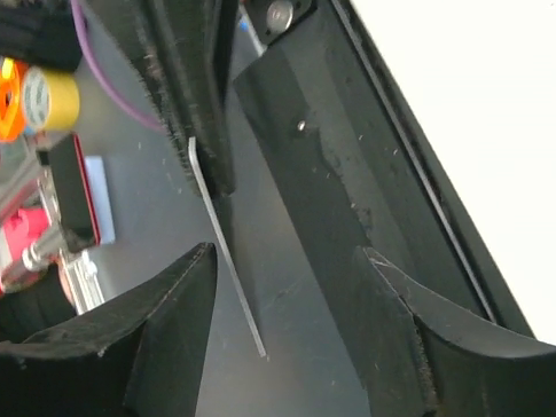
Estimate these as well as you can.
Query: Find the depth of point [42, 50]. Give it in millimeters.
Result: 613 mm
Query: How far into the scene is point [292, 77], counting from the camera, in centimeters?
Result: 43.0 cm
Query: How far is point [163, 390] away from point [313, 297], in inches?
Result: 14.3 in
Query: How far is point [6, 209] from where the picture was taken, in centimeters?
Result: 80.7 cm
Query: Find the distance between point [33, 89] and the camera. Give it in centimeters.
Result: 65.4 cm
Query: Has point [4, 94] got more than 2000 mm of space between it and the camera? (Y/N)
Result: N
